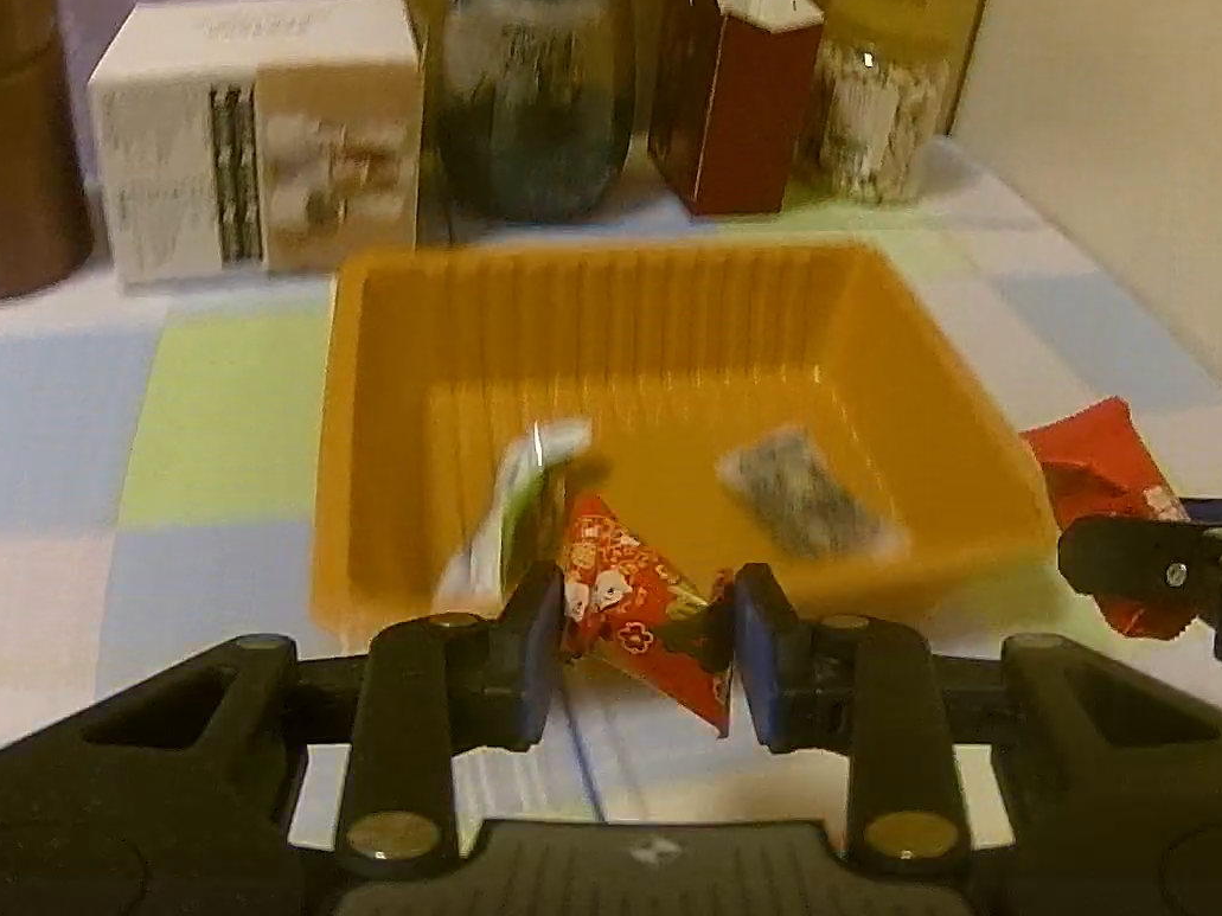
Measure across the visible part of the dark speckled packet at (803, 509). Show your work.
True size ≈ 3.9 cm
Edges: (773, 541), (836, 477)
Size in pixels = √((836 − 773)² + (541 − 477)²) = 90 px
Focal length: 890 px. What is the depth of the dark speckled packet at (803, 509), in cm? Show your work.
Depth = focal length × true size / size in pixels = 890 × 3.9 / 90 = 38.6 cm
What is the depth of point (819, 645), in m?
0.105
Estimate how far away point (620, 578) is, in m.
0.144
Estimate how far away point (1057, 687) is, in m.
0.081
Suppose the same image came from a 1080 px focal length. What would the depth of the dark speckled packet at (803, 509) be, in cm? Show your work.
Depth = focal length × true size / size in pixels = 1080 × 3.9 / 90 = 46.8 cm
